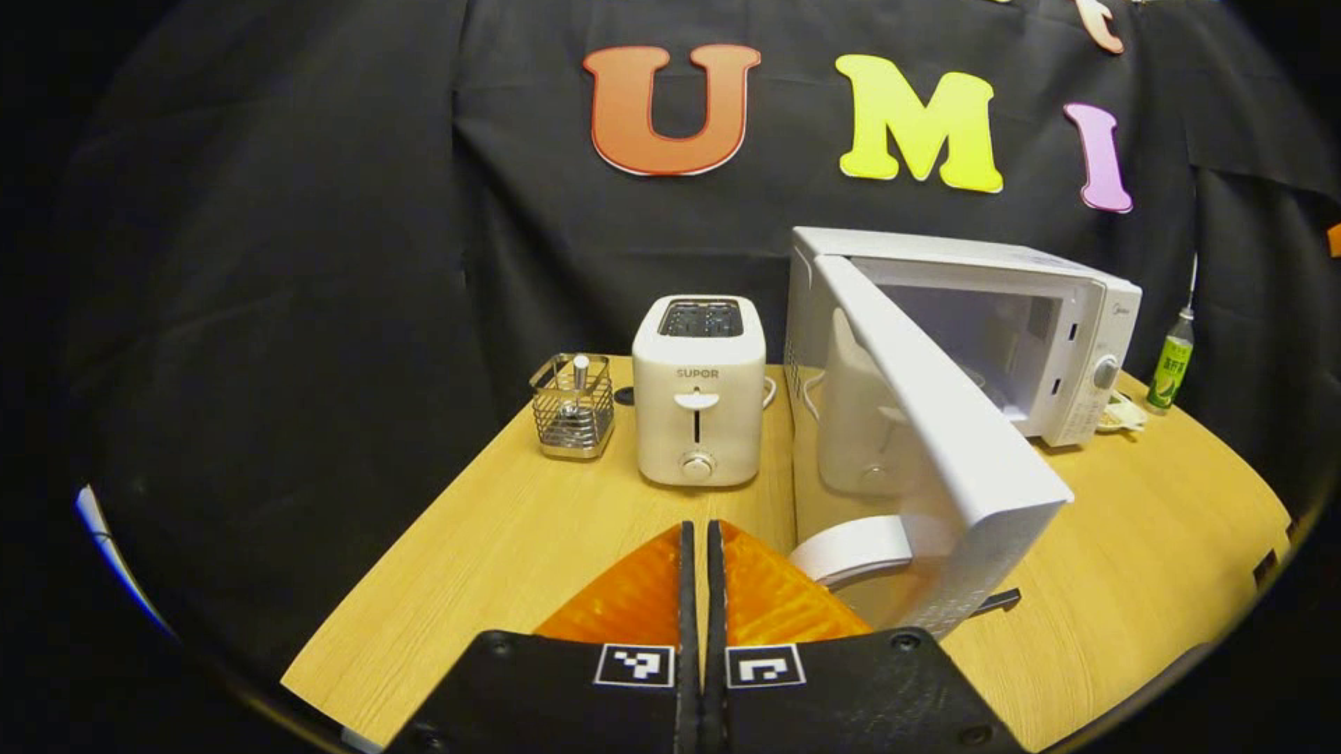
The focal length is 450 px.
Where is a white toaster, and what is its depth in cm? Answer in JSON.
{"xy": [699, 388], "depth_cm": 37.9}
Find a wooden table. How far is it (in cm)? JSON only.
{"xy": [496, 553], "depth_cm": 31.0}
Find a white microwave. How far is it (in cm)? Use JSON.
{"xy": [1080, 312], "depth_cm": 38.6}
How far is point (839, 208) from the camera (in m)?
0.77
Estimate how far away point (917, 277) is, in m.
0.39
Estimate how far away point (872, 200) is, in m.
0.76
